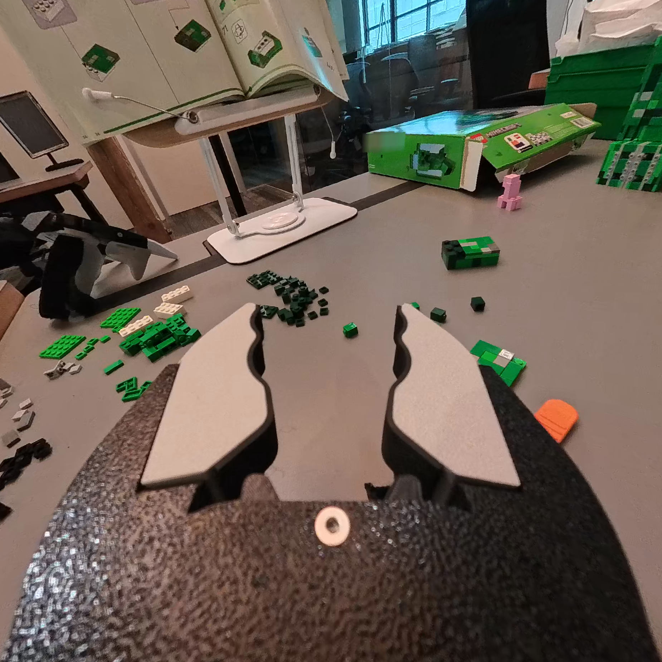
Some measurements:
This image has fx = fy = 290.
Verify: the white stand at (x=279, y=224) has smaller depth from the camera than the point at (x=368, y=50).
Yep.
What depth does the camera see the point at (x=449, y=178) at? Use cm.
Its depth is about 46.7 cm.
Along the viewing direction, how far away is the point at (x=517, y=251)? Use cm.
Around 30.4 cm.
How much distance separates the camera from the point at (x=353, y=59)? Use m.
4.900 m or so.
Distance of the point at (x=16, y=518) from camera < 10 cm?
Nope.
